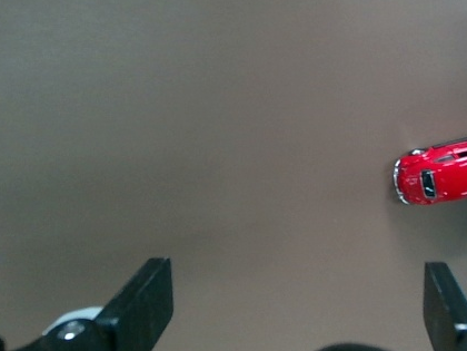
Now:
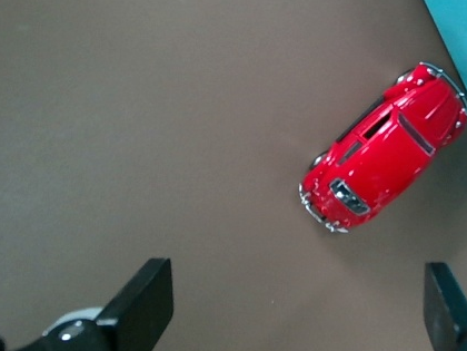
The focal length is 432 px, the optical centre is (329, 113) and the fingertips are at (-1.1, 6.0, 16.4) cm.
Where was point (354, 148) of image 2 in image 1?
[446, 158]
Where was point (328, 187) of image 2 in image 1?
[419, 171]
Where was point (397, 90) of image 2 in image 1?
out of view
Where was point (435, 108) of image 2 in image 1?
out of view
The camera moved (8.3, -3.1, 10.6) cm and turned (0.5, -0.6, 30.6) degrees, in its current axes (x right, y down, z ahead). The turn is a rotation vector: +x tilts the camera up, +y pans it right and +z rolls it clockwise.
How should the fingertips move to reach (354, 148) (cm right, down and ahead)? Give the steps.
Match in image 1: (446, 158)
Lens distortion: small
With the camera's turn undone = (446, 158) rotated by (-0.5, 0.6, -30.6) degrees = (458, 95)
Disparity in x = 458 - 354 = 104 px
Pixels from centre = 458 - 329 = 129 px
Depth = (focal length * move right - pixels from centre * move ahead) / disparity = (432 * 8.3 - 129 * 10.6) / 104 = (3585.6 - 1367.4) / 104 = 2218.2 / 104 = 21.3 cm
Right of the camera = (x - centre x) * depth / focal length = (354 - 329) * 21.3 / 432 = 1.2 cm
Down from the camera = (y - centre y) * depth / focal length = (148 - 113) * 21.3 / 432 = 1.7 cm
Offset = (right, down, depth) - fingertips = (1.2, 1.7, 21.3) - (-1.1, 6.0, 16.4) = (2.3, -4.3, 4.9) cm
If I closed now, would that point be between the fingertips? no
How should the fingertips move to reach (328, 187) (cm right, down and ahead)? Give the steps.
Match in image 1: (419, 171)
Lens distortion: small
With the camera's turn undone = (419, 171) rotated by (-0.5, 0.6, -30.6) degrees = (442, 120)
Disparity in x = 442 - 328 = 114 px
Pixels from centre = 442 - 329 = 113 px
Depth = (focal length * move right - pixels from centre * move ahead) / disparity = (432 * 8.3 - 113 * 10.6) / 114 = (3585.6 - 1197.8) / 114 = 2387.8 / 114 = 20.9 cm
Right of the camera = (x - centre x) * depth / focal length = (328 - 329) * 20.9 / 432 = 0.0 cm
Down from the camera = (y - centre y) * depth / focal length = (187 - 113) * 20.9 / 432 = 3.6 cm
Offset = (right, down, depth) - fingertips = (0.0, 3.6, 20.9) - (-1.1, 6.0, 16.4) = (1.1, -2.4, 4.5) cm
If I closed now, would that point be between the fingertips? no
